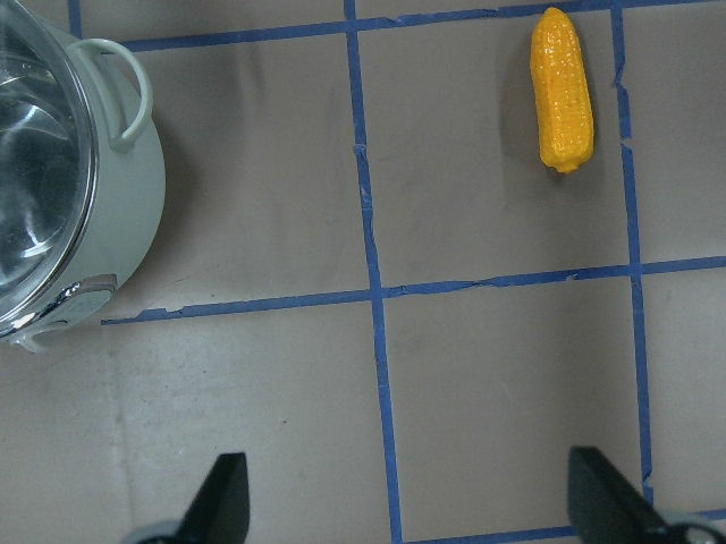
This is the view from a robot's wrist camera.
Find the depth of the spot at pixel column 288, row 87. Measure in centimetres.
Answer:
46.1 centimetres
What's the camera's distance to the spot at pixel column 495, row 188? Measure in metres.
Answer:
0.468 metres
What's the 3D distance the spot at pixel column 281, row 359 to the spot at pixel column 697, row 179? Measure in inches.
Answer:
16.0 inches
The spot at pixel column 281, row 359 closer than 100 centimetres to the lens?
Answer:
Yep
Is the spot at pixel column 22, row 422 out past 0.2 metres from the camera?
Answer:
Yep
